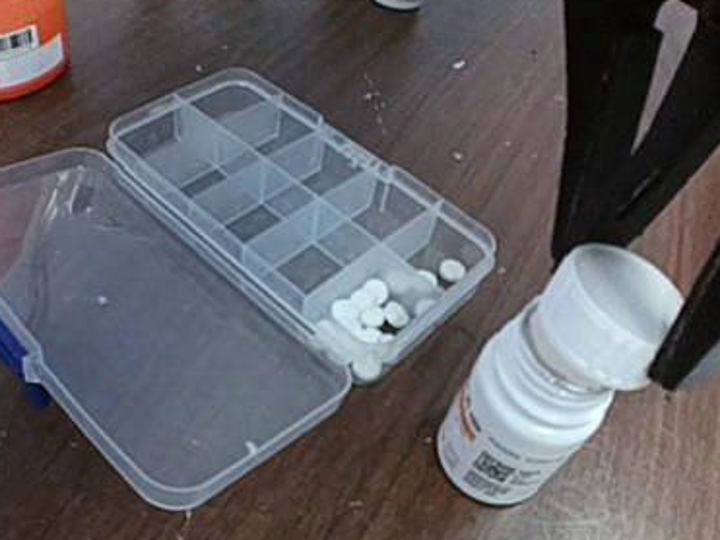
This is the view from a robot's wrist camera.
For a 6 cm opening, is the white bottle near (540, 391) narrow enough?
Yep
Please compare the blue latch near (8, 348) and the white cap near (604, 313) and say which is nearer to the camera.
white cap
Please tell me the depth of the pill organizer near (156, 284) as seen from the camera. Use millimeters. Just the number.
187
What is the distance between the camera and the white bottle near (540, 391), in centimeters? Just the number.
13.4
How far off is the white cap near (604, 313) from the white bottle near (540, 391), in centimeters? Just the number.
2.7
